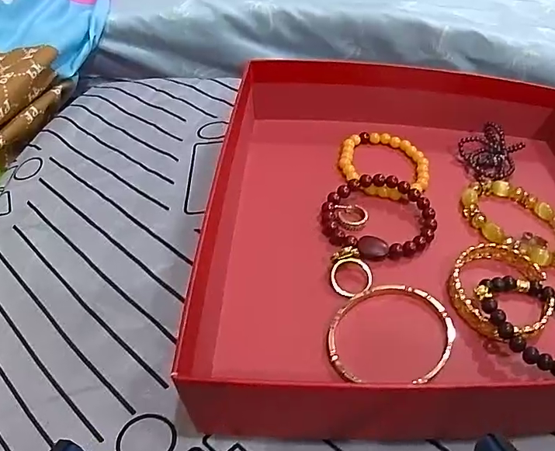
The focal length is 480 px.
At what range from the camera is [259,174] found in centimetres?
30.0

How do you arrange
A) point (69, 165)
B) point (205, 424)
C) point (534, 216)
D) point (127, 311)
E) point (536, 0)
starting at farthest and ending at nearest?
point (536, 0) → point (69, 165) → point (534, 216) → point (127, 311) → point (205, 424)

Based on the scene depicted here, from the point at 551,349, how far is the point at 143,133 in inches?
12.02

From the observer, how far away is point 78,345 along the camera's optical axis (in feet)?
0.694

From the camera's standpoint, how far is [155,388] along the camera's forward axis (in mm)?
195

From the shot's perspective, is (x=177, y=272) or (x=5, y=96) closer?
(x=177, y=272)

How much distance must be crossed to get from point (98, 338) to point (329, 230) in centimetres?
13.3

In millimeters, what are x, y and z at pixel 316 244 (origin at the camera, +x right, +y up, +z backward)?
(21, -10, -255)

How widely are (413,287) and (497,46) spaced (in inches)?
13.07

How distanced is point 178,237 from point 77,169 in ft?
0.370

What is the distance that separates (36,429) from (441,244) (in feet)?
0.744

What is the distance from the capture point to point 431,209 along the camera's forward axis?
263 millimetres

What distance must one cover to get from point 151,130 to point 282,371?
22.6 cm

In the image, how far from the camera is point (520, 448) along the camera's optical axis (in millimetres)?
167

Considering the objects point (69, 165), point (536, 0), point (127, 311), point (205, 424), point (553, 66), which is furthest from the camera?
point (536, 0)

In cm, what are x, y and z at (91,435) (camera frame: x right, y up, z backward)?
(-8.0, -8.7, -17.8)

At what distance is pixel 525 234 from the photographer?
0.248 meters

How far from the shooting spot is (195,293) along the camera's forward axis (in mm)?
173

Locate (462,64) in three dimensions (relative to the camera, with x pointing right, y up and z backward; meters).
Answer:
(0.187, 0.171, -0.447)

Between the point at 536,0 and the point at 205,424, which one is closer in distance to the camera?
the point at 205,424

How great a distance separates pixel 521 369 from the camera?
195 millimetres

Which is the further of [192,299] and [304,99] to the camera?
[304,99]

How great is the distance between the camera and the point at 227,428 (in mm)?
170
